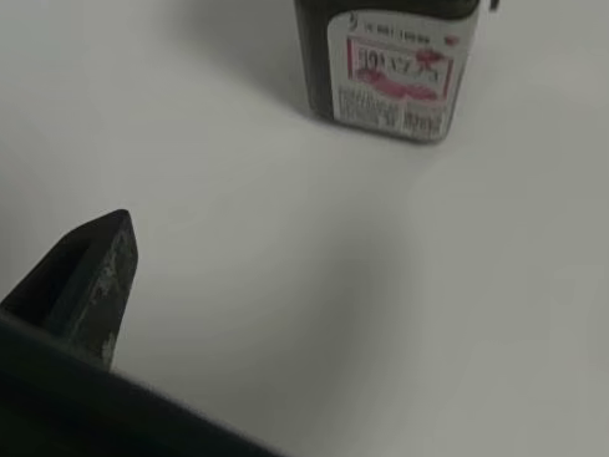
(1) What distance is pixel [396, 153] from the camera at (millimetres)? Digits only.
Solution: 237
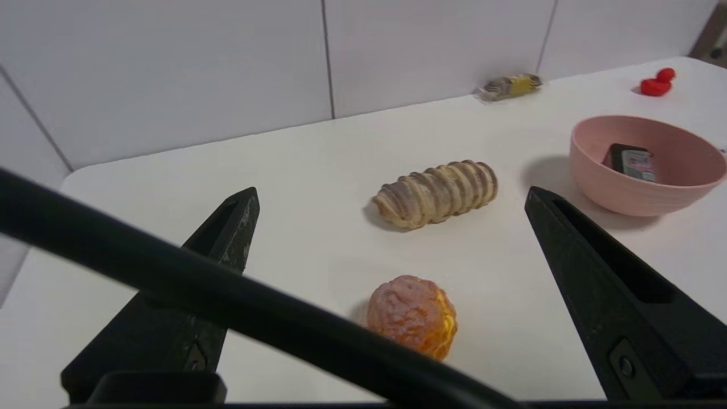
(2) What distance is pixel [137, 66] from the camera at (millimetres)? Digits only.
Solution: 484
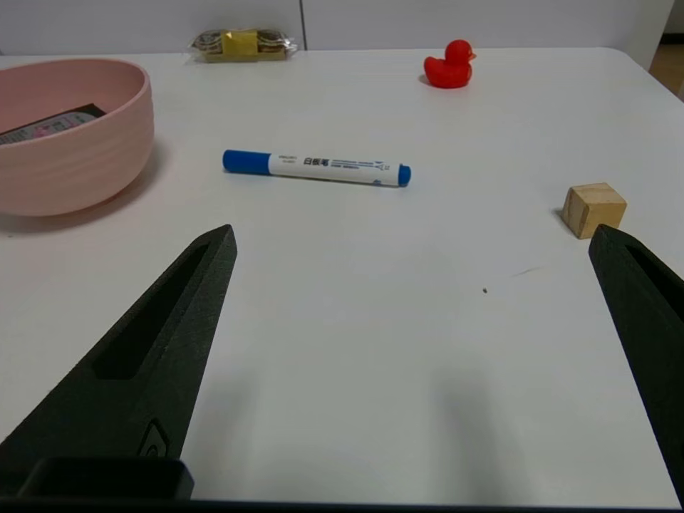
(3) What distance is pixel [192, 296] from the camera at (millimetres)? Digits only.
Solution: 93
